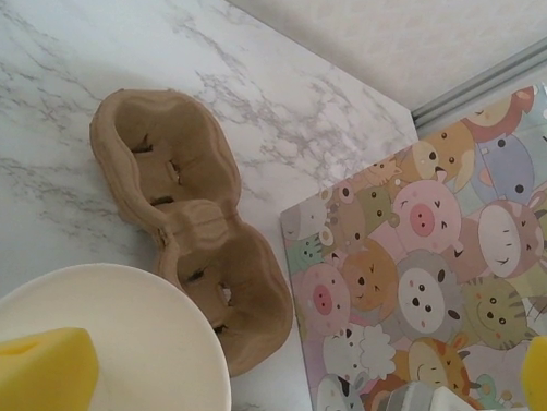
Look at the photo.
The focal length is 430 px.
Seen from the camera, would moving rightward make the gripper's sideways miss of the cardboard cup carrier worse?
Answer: yes
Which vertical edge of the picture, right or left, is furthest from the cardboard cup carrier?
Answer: right
